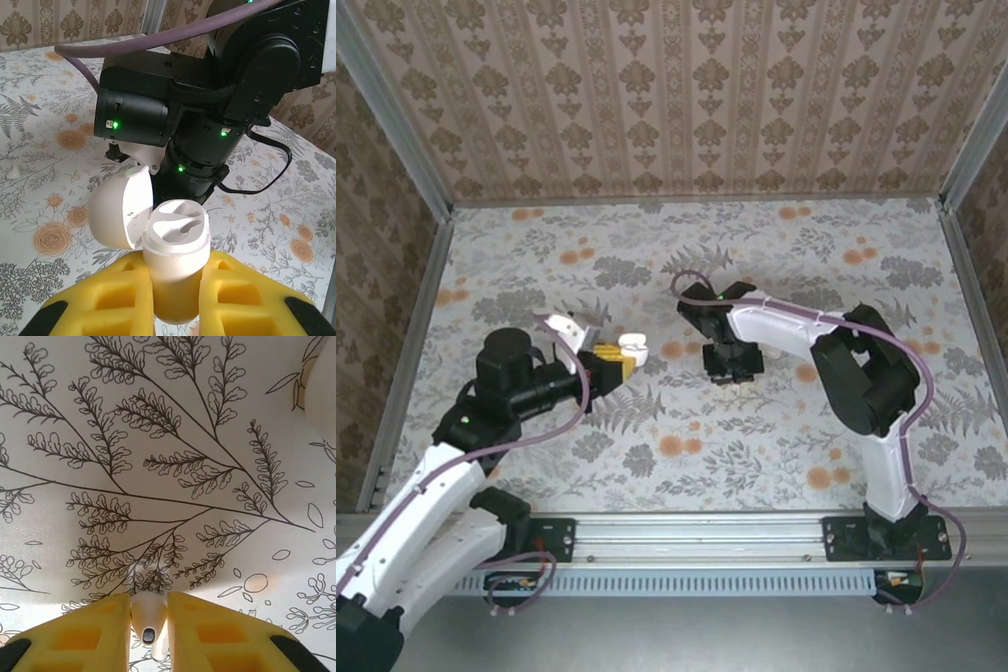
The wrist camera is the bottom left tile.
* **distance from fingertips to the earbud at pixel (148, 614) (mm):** 3
